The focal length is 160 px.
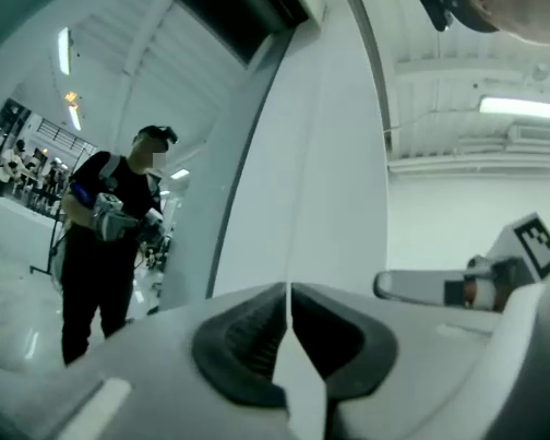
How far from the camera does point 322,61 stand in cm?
37.7

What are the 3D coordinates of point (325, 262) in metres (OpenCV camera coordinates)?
(0.080, 0.068, 0.252)

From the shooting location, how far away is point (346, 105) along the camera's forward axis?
296 millimetres

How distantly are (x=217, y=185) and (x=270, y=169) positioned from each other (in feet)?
0.67

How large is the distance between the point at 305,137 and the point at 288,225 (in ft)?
0.68

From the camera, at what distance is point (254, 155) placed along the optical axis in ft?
1.40

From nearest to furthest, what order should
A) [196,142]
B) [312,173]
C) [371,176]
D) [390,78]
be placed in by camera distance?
[371,176]
[312,173]
[390,78]
[196,142]

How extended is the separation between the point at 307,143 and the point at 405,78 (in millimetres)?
1437

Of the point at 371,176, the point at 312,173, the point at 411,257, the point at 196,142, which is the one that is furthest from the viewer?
the point at 196,142

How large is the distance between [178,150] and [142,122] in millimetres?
877

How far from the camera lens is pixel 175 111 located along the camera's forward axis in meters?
1.90

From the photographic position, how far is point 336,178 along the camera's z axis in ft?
0.91

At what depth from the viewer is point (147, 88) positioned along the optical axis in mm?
1464

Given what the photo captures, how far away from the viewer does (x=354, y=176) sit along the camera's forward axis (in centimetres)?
25.8

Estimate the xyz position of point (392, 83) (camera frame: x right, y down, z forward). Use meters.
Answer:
(0.964, -1.103, 0.893)

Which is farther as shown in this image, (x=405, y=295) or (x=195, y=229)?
(x=195, y=229)

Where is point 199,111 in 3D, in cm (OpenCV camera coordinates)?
(-108.9, -150.0, 191.6)

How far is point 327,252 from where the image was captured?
25.4 centimetres

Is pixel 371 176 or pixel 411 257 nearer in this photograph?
pixel 371 176

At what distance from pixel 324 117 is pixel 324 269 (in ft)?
1.06

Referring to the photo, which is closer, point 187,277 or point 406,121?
point 187,277

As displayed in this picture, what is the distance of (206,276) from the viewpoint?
41.5cm

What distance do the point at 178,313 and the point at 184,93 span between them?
249.9 centimetres
